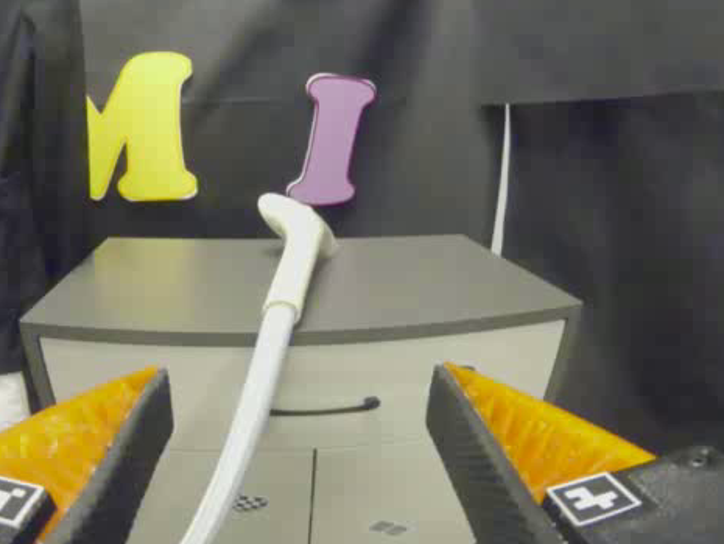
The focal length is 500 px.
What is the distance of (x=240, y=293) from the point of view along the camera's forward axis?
0.519 metres

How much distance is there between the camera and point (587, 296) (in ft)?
3.001

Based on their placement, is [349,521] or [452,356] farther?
[349,521]

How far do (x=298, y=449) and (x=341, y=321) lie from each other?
0.178 metres

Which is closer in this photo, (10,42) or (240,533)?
(10,42)

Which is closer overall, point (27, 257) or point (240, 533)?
point (27, 257)

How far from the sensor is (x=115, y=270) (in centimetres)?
56.1

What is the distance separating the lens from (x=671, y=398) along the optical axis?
73.2 cm

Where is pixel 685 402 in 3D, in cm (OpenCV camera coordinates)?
(55.7, 29.1, 70.2)

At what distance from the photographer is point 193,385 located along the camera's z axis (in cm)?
44.1

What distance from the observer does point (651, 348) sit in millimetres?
776

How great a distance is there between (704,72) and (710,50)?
3.6cm

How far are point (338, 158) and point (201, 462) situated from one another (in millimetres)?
755

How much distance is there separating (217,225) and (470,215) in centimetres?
56.1

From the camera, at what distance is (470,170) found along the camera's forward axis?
108.6 cm

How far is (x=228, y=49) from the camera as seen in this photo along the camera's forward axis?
848 mm

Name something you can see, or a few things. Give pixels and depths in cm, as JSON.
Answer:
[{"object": "low grey cabinet", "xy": [374, 530], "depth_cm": 59.1}, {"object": "white hose", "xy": [240, 452], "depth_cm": 35.9}]

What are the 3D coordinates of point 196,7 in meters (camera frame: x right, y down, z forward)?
(-0.321, -0.588, 0.816)
